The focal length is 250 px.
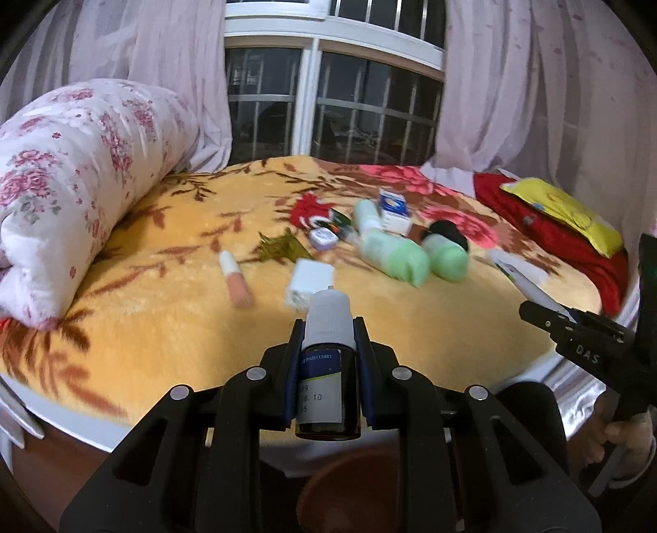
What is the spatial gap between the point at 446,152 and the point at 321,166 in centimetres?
40.2

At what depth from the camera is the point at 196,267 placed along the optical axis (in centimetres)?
24.6

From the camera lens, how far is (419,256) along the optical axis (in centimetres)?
25.7

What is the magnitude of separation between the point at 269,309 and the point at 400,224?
11.40 inches

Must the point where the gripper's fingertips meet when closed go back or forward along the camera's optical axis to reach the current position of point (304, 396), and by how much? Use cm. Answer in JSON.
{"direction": "back", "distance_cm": 5.2}

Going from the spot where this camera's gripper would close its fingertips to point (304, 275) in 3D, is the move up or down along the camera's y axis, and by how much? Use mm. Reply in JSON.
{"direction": "up", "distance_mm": 26}

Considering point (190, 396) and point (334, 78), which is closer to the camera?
point (190, 396)

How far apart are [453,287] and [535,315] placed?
106 mm

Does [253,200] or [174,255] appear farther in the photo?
[253,200]

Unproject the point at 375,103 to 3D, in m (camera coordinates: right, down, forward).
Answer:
(0.160, -0.575, 0.752)

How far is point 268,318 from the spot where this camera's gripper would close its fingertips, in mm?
81

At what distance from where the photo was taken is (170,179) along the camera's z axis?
508mm

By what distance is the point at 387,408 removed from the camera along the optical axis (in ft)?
0.215

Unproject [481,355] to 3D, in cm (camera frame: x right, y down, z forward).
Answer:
(13.9, 8.2, 19.1)

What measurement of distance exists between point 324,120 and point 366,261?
673 millimetres

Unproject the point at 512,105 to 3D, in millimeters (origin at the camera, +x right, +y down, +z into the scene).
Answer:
(660, -581, 593)

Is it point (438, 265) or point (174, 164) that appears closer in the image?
point (438, 265)

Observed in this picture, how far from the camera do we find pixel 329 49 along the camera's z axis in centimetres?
54.5

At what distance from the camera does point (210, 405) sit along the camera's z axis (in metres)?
0.067

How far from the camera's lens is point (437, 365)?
18.0 centimetres

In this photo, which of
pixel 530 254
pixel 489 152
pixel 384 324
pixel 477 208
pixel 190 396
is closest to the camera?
pixel 190 396

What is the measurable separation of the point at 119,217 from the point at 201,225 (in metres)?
0.143

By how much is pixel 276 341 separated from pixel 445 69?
837 mm

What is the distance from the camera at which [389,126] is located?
2.658 feet

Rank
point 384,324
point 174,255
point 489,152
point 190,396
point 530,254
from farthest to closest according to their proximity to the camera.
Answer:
point 489,152
point 530,254
point 174,255
point 384,324
point 190,396

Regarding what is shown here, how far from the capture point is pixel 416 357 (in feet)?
0.593

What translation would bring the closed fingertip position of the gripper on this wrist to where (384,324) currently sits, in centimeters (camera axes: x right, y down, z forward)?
(4.4, 1.3, 7.0)
